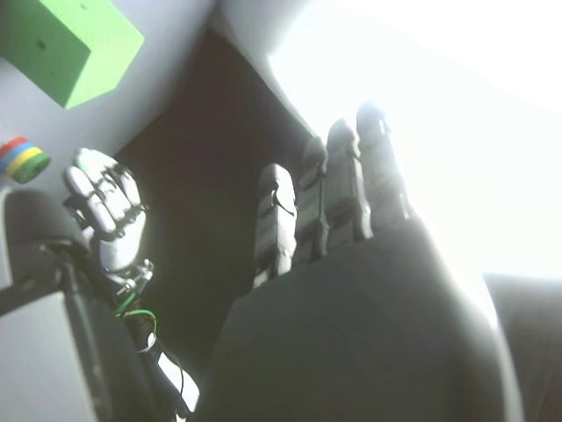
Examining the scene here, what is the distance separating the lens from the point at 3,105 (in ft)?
0.787

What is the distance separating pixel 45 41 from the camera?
0.183 metres

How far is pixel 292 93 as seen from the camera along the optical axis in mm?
560

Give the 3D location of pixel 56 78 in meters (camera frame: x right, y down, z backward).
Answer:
(-0.171, -0.102, -0.198)

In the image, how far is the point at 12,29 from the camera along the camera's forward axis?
0.595 feet

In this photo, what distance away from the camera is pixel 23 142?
307 millimetres

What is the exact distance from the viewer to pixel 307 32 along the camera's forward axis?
457 millimetres

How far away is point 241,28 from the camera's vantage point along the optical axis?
492 mm

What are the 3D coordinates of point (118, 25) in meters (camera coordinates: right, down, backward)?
(-0.134, -0.146, -0.209)

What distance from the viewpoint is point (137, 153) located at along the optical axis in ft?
2.576

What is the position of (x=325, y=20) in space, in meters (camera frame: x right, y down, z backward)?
(0.037, -0.307, -0.434)

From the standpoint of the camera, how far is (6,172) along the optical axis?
30.8 centimetres
